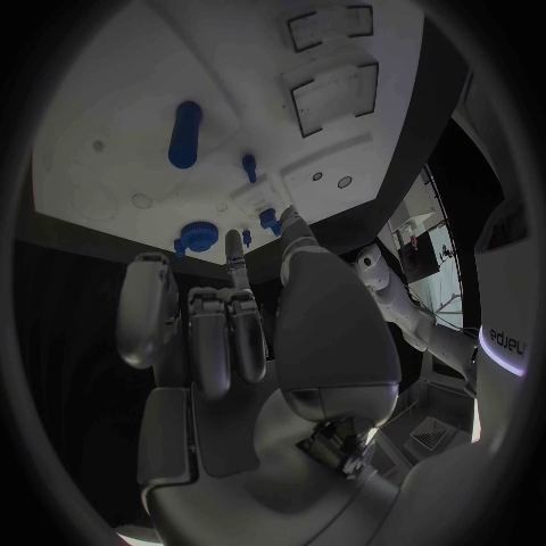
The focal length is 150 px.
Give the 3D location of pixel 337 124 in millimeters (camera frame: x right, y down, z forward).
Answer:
(58, -100, 98)

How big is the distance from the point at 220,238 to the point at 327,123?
219 millimetres

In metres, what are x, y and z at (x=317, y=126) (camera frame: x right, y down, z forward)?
(0.040, -0.095, 0.099)

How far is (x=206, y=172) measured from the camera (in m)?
0.14

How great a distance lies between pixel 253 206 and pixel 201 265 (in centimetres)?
22.4

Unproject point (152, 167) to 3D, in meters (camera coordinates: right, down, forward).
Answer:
(-0.098, -0.071, 0.096)

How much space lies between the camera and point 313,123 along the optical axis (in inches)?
3.86

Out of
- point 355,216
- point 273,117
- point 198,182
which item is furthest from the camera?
point 355,216

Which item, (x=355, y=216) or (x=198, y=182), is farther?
(x=355, y=216)

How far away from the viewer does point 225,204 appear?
0.19 meters

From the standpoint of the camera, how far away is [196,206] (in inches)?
6.83

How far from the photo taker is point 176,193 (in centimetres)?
14.4

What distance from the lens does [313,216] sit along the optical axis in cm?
27.3

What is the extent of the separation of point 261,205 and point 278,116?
0.345ft

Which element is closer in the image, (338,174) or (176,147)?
(176,147)

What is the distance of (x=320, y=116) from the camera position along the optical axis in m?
0.10

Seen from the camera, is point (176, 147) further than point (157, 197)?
No

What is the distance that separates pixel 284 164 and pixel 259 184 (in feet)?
0.11

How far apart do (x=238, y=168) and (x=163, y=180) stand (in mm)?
75

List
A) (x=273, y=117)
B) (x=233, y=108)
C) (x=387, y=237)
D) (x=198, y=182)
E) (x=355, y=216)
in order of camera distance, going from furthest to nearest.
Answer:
(x=387, y=237), (x=355, y=216), (x=198, y=182), (x=273, y=117), (x=233, y=108)

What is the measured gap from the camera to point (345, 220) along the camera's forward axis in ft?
1.07

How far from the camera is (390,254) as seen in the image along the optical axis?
1.26 m

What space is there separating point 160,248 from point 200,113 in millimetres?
212
